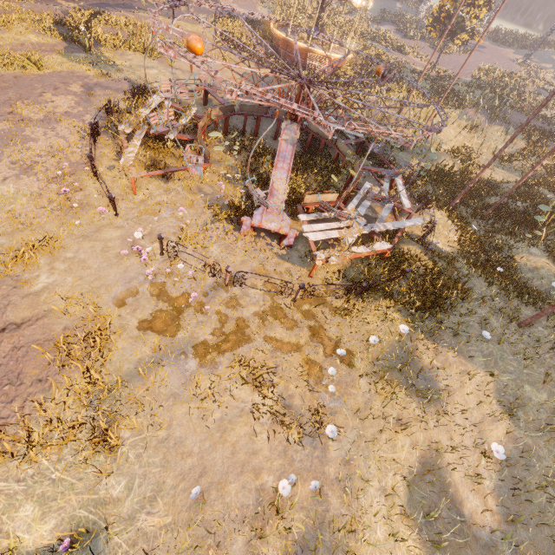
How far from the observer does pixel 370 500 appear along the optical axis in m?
5.11

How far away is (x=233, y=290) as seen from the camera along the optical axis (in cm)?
766

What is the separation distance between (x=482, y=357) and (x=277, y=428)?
622cm

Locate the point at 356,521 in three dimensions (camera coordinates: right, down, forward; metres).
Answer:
(1.37, 4.21, 4.79)

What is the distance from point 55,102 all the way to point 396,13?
2478 inches

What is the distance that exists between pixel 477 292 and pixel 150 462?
1031cm

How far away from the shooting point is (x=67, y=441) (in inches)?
190

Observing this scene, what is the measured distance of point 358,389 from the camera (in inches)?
263

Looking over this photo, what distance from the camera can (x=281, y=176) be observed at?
381 inches

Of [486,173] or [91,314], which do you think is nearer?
[91,314]

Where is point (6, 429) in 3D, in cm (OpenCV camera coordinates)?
(-483, 271, 495)

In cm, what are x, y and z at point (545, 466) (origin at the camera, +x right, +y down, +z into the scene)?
(621, 439, 643)

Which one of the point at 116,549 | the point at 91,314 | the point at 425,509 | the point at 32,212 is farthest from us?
the point at 32,212

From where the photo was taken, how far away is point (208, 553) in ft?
14.0

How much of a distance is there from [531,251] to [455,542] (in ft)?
39.8

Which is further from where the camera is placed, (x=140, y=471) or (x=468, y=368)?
(x=468, y=368)

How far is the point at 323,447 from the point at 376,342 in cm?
280

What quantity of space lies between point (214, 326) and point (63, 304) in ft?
11.1

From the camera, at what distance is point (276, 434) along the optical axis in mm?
5910

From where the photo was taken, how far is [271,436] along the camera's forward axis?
19.2 feet

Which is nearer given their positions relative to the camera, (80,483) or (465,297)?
(80,483)

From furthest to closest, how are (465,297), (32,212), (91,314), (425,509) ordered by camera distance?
(465,297), (32,212), (91,314), (425,509)

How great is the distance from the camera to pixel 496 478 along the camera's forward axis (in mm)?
6117
